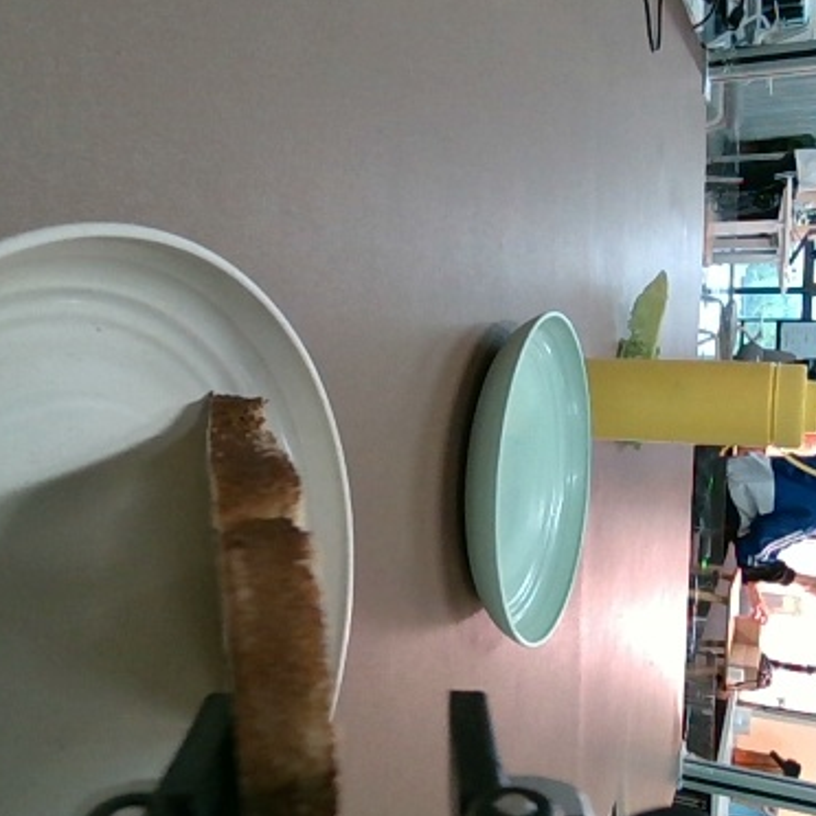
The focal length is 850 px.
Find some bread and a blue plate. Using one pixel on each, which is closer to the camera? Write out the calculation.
Bread: at (273, 615), depth ≈ 14.2 cm
Blue plate: at (531, 439), depth ≈ 55.8 cm
Depths: 14.2 < 55.8
Answer: bread
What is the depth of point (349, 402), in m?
0.341
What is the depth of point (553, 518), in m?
0.598
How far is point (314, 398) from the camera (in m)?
0.273
